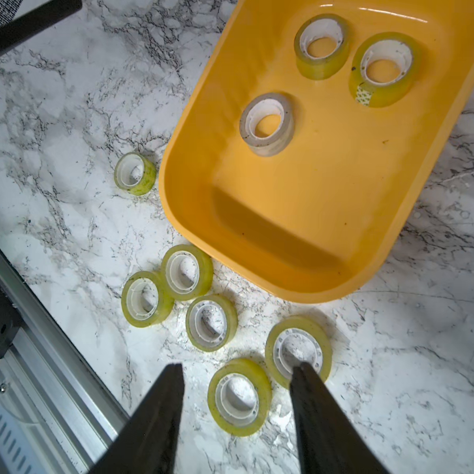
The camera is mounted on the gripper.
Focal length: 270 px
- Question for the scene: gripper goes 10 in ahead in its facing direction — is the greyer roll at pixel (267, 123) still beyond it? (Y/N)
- N.
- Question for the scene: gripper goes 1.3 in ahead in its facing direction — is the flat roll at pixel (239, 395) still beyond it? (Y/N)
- Y.
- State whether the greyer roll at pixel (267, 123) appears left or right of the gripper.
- Right.
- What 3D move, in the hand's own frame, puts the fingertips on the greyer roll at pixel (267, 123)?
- Right 1.0 in / up 2.4 in / forward 7.9 in.
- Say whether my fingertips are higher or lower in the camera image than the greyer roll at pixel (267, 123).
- Lower.
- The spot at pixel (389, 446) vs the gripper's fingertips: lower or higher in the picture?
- Lower.
